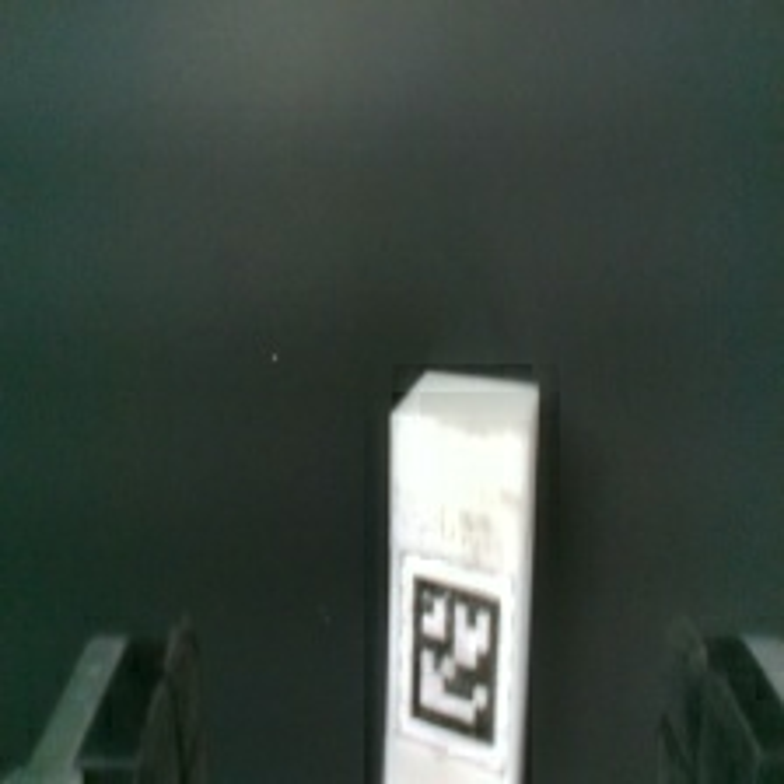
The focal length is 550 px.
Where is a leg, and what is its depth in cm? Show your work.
Position in the image: (463, 561)
Edges: (390, 577), (530, 580)
Size in the image = √((530 - 390)² + (580 - 577)²) = 140 px
True size ≈ 3.1 cm
Depth = focal length · true size / size in the image = 550 · 3.1 / 140 = 12.2 cm
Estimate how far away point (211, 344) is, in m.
0.170
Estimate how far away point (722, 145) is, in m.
0.123
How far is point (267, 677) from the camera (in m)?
0.177
